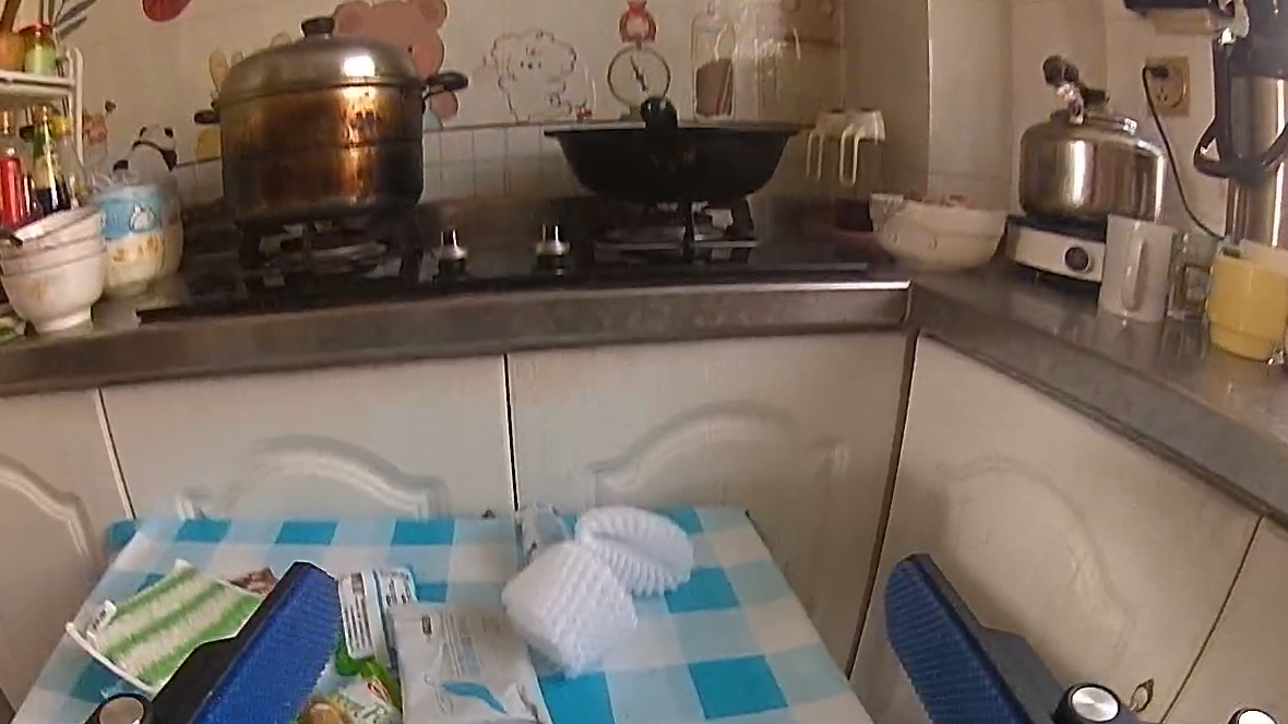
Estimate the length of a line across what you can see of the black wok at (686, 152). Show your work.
Real size ≈ 26.3 cm
Opposite edges: (561, 146), (780, 158)
Size in pixels = √((780 - 561)² + (158 - 146)²) = 219 px
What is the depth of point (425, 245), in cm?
82.5
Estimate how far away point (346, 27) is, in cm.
89.6
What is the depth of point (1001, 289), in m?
0.592
